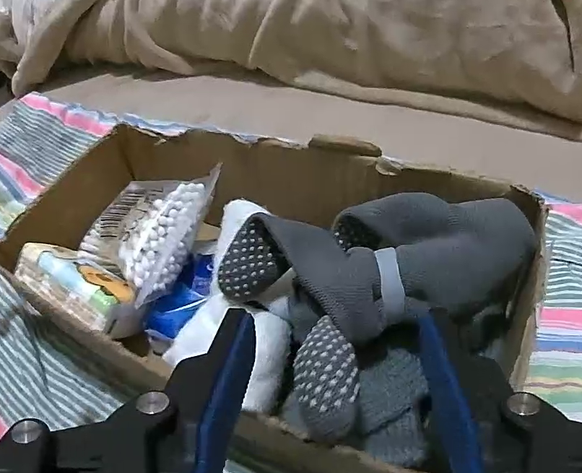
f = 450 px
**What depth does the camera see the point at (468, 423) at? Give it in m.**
The point at (468, 423) appears at a camera distance of 0.073 m.

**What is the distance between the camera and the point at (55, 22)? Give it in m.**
Relative to the camera, the point at (55, 22) sits at a depth of 0.523 m.

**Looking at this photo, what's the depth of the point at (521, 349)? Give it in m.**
Seen from the camera, the point at (521, 349) lies at a depth of 0.115 m.

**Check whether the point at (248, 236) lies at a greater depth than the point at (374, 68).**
no

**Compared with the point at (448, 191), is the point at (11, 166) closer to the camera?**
no

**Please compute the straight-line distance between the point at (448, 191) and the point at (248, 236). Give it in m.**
Measured in 3D, the distance from the point at (448, 191) to the point at (248, 236) is 0.089 m.

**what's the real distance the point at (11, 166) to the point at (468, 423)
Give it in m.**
In the real scene, the point at (11, 166) and the point at (468, 423) are separated by 0.456 m, point to point.

